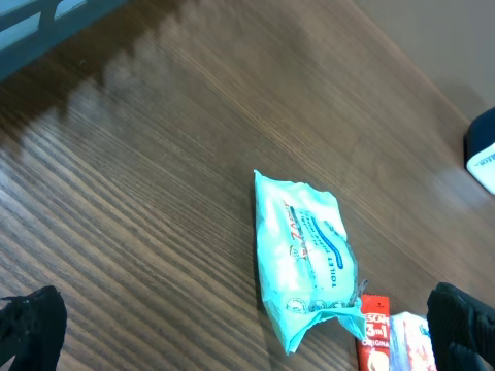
* **fingertip approach distance the teal packet seen at <311, 290>:** 82 mm
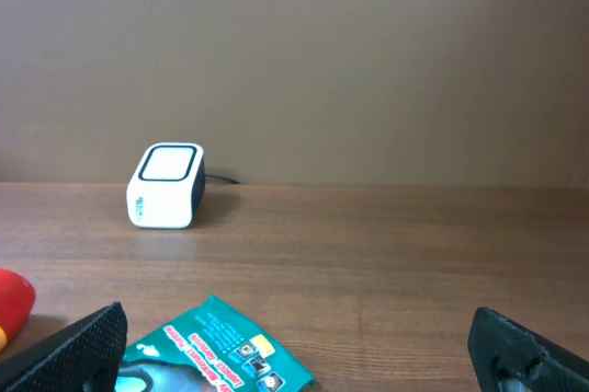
* **fingertip approach distance the teal packet:** 132 mm
